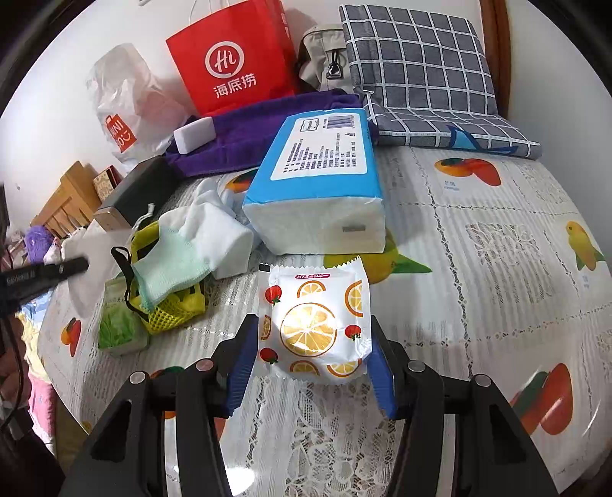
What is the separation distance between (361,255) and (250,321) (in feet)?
0.319

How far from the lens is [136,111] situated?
0.314m

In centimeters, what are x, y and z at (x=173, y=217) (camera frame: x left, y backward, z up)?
(11.9, -17.7, 3.7)

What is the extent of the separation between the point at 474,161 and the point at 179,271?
12.68 inches

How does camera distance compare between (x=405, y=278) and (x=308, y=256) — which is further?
(x=308, y=256)

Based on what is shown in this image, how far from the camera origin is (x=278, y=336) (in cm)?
10.8

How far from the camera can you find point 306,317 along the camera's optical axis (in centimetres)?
10.8

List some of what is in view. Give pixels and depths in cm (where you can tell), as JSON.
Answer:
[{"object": "green packet", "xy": [119, 329], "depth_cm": 14.1}, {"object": "purple towel", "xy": [260, 130], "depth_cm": 36.0}, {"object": "fruit-print tablecloth", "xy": [478, 237], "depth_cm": 15.5}, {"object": "small white tissue packet", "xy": [316, 321], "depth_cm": 10.5}, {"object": "mint green cloth", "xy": [172, 264], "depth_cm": 15.7}, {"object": "checked cushion", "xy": [421, 65]}]

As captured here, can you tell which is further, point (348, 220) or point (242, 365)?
point (348, 220)

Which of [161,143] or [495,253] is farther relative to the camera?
[161,143]

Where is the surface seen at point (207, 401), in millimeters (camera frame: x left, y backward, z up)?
(32, -57, -43)

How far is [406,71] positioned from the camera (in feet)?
0.864

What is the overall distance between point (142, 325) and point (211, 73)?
472 millimetres

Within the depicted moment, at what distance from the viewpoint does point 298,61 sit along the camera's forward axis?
369 mm

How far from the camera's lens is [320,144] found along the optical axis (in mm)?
168

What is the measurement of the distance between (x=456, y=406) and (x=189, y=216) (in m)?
0.201

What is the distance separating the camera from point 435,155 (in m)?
0.229

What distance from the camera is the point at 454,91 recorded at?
0.872 feet
